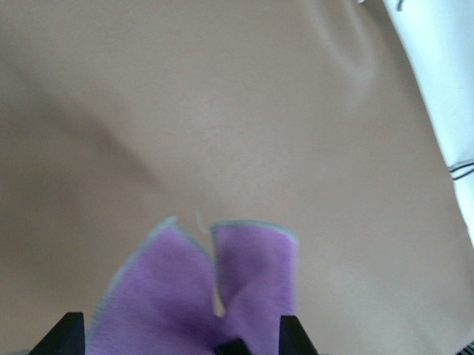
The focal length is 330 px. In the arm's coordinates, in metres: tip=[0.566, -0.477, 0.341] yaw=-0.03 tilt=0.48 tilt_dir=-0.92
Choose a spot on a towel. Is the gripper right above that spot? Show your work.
Towel: at (175, 298)
Going straight down, the gripper lands at: (151, 247)
Error right in the image ≈ 0.009 m
Error up in the image ≈ -0.025 m
Image right, in the arm's axes = (cos(yaw), sin(yaw)) = (cos(-0.03), sin(-0.03)) = (1.000, -0.030)
Image up, in the arm's axes = (-sin(yaw), cos(yaw)) = (0.030, 1.000)
Move = error right × image right + error up × image up = 0.009 × (1.000, -0.030) + (-0.025) × (0.030, 1.000) = (0.008, -0.025) m
Goal = tip + move = (0.566, -0.477) + (0.008, -0.025) = (0.574, -0.502) m
Distance to move = √(0.008² + (-0.025)²) = 0.026 m
Lined up (within 0.02 m)? 0.026 ≥ 0.02, so no
